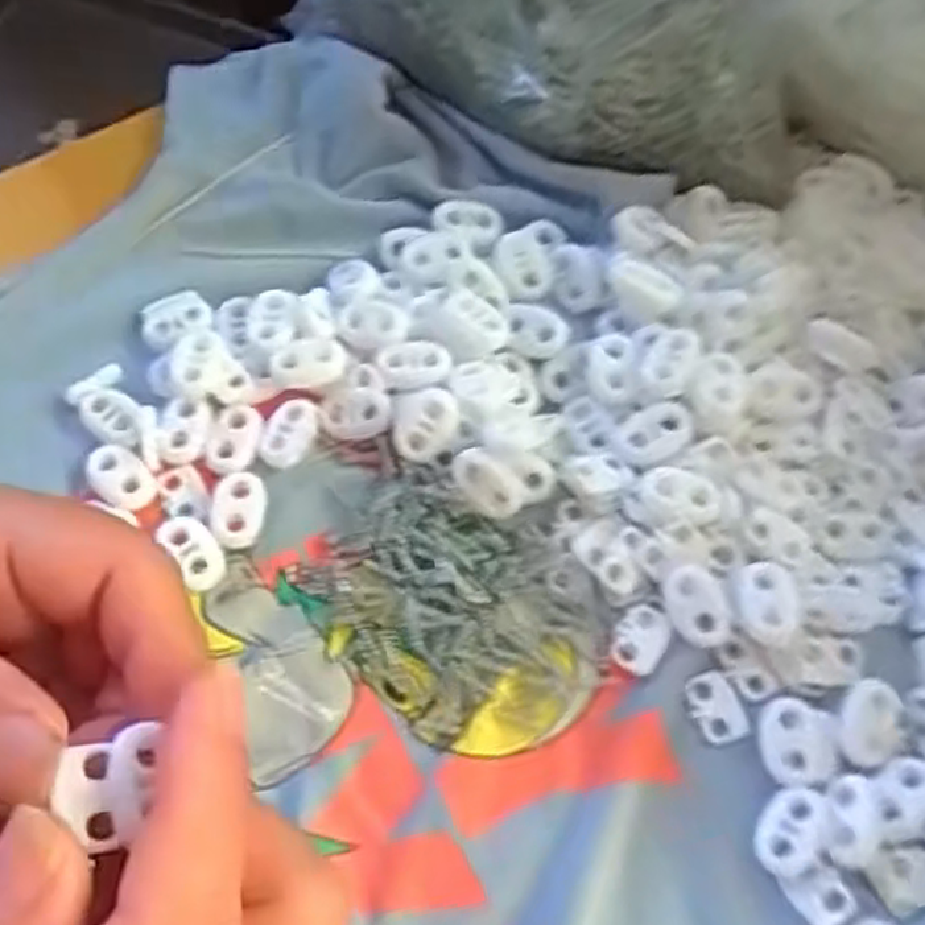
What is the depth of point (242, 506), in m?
0.286
